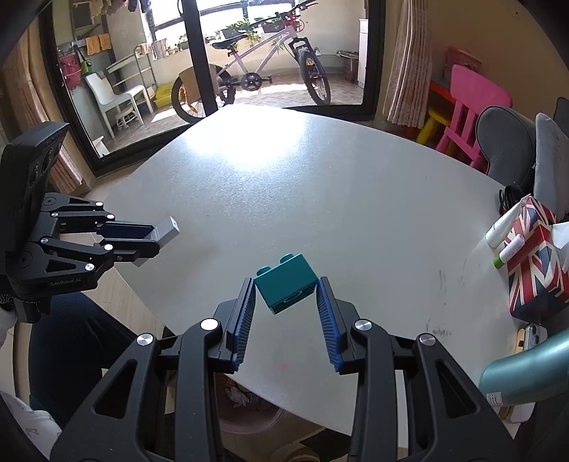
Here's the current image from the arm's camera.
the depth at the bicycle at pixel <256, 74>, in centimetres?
124.7 centimetres
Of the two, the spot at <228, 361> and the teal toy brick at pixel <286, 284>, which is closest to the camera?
the spot at <228, 361>
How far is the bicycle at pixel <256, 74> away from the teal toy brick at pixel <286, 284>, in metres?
1.611 metres
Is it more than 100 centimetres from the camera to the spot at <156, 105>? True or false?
true
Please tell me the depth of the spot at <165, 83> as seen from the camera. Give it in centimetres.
209.6 centimetres
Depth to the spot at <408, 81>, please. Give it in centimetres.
87.6 centimetres
